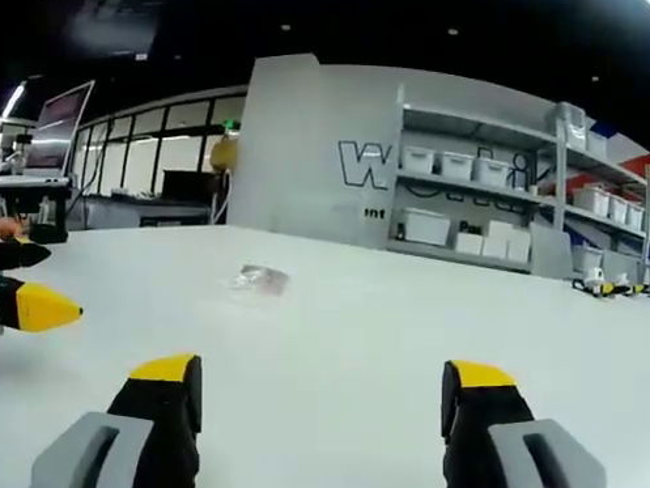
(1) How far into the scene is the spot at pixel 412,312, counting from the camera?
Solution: 373 millimetres
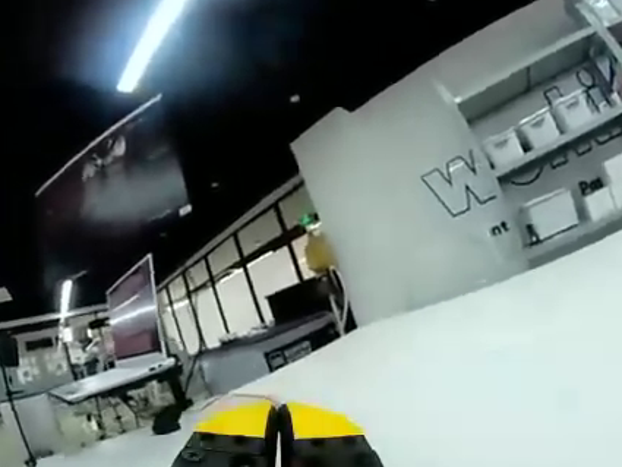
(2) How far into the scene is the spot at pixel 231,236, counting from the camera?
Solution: 4903 millimetres
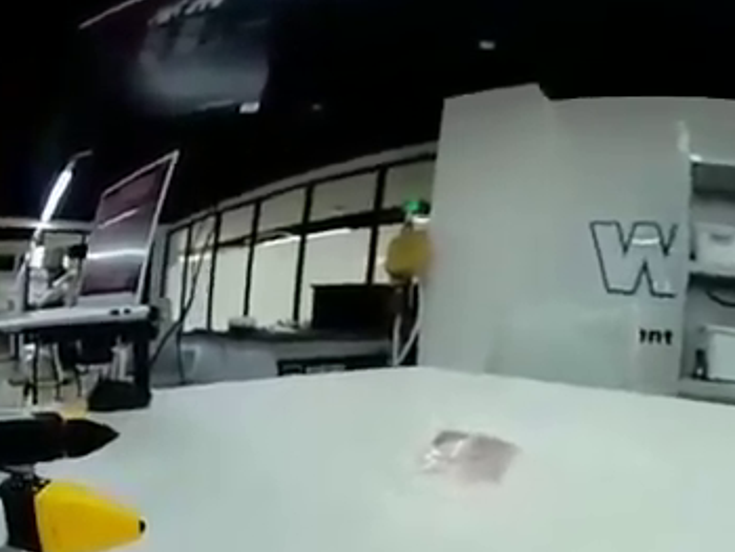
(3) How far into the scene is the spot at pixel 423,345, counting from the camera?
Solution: 2932 millimetres
